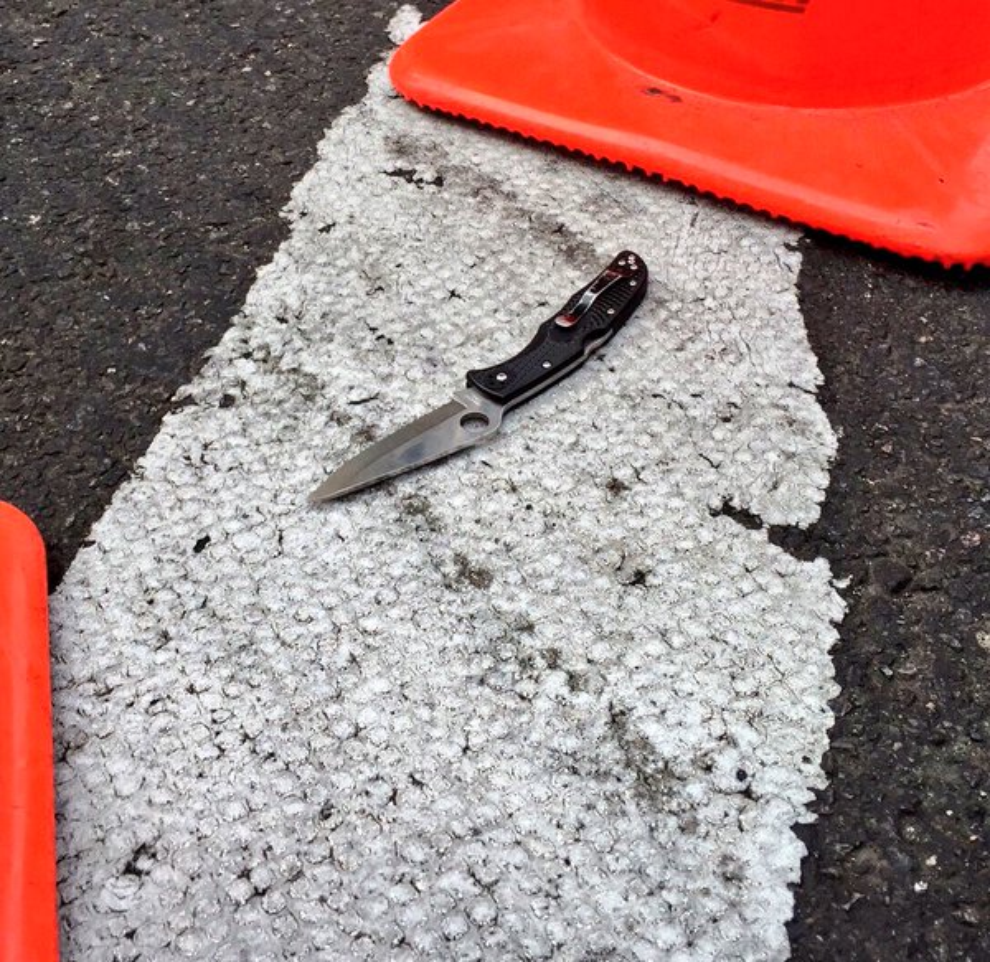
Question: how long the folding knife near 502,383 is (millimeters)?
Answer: 194 mm

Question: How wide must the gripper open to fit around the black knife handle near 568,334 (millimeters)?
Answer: 27 mm

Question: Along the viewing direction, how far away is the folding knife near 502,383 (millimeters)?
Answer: 754 mm

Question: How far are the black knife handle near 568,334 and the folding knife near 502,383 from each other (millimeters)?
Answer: 47 mm

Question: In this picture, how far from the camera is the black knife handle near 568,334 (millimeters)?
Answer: 775 mm

